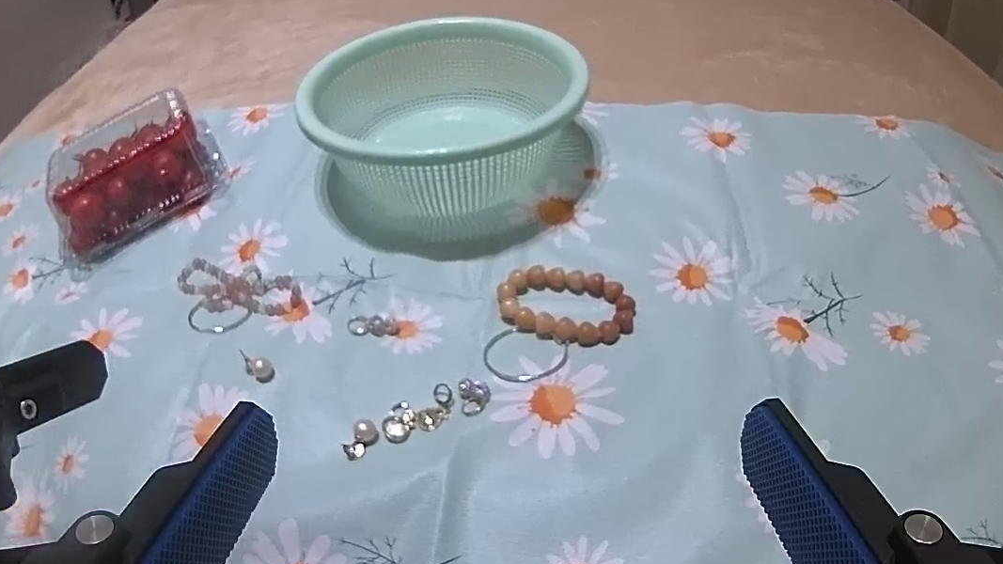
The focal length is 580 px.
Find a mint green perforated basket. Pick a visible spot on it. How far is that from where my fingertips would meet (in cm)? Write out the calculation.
Where the fingertips would meet: at (508, 400), depth ≈ 12.9 cm
Mint green perforated basket: at (437, 117), depth ≈ 49.6 cm
Forward = object depth - fingertip depth = 49.6 - 12.9 = 36.7 cm
Right of the fingertips ≈ -5.9 cm
Down from the fingertips ≈ -14.4 cm
Distance = sqrt(forward^2 + right^2 + down^2) = sqrt(36.7^2 + (-5.9)^2 + (-14.4)^2) = 39.9 cm
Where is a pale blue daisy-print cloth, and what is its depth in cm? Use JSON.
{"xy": [960, 317], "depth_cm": 28.4}
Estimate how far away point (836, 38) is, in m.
0.61
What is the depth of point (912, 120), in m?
0.45
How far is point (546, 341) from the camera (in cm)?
31.6
